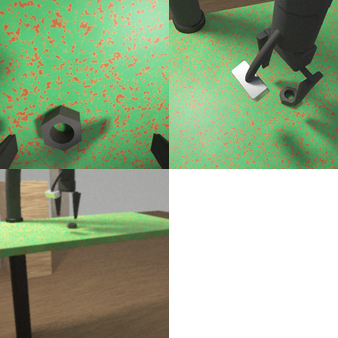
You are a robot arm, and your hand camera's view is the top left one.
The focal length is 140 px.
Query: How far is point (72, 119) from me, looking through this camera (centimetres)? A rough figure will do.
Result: It's roughly 14 centimetres from the lens.
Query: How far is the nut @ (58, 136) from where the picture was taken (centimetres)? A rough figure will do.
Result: The depth is 16 centimetres.
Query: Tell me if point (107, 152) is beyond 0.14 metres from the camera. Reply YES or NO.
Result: YES.
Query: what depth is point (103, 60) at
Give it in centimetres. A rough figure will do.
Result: The depth is 14 centimetres.
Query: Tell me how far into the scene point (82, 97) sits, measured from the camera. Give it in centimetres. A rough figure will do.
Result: It's 15 centimetres away.
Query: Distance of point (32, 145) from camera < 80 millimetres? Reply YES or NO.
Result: NO.
